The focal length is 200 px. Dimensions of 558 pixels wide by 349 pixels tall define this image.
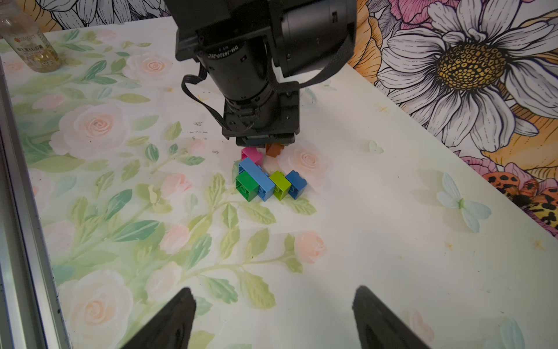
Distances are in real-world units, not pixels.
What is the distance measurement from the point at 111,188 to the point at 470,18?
683 mm

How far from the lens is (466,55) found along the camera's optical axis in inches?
15.40

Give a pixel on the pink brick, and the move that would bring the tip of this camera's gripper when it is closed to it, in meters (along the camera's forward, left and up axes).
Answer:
(252, 153), offset (0.233, 0.037, 0.095)

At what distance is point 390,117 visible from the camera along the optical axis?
491 mm

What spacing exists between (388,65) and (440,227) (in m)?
0.387

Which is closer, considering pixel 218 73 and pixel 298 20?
pixel 298 20

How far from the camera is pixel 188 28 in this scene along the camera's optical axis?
132 mm

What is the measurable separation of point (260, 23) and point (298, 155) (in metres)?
0.247

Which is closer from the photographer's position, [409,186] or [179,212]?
[179,212]

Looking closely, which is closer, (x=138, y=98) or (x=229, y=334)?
(x=229, y=334)

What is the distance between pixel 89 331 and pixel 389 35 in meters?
0.734

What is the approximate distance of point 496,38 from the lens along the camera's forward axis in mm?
354

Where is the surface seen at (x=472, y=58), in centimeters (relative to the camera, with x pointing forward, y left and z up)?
(38.6, -39.2, 22.9)

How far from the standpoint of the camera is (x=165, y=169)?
1.034 feet

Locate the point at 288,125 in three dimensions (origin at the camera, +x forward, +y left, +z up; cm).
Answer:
(24.2, -1.8, 6.5)

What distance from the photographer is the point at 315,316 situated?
0.259 m

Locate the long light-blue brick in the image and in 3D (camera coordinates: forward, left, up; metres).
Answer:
(256, 176), at (0.302, 0.027, 0.007)

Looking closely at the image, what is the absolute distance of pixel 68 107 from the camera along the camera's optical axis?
340 mm

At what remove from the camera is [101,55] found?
1.346 feet

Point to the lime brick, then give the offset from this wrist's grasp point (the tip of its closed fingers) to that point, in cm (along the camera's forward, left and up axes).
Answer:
[279, 185], offset (21.1, -0.8, 4.6)
